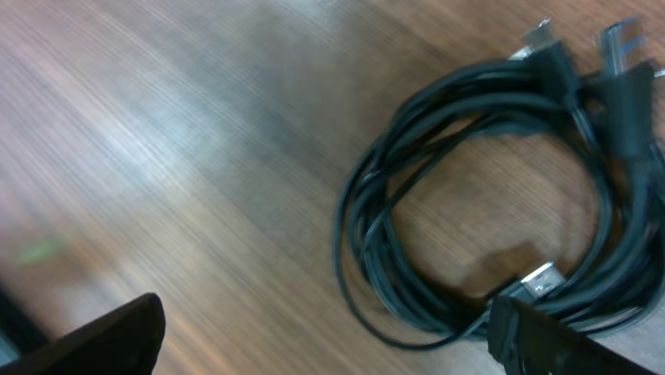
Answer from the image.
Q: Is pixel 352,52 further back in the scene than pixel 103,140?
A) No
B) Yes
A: A)
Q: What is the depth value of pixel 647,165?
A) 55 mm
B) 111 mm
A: B)
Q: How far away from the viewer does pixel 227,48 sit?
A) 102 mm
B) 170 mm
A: B)
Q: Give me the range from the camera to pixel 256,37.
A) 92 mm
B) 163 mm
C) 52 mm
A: B)
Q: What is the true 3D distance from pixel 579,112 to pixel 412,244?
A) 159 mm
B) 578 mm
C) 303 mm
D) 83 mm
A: D)
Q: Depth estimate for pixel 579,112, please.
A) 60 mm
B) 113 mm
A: B)
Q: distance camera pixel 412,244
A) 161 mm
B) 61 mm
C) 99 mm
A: A)
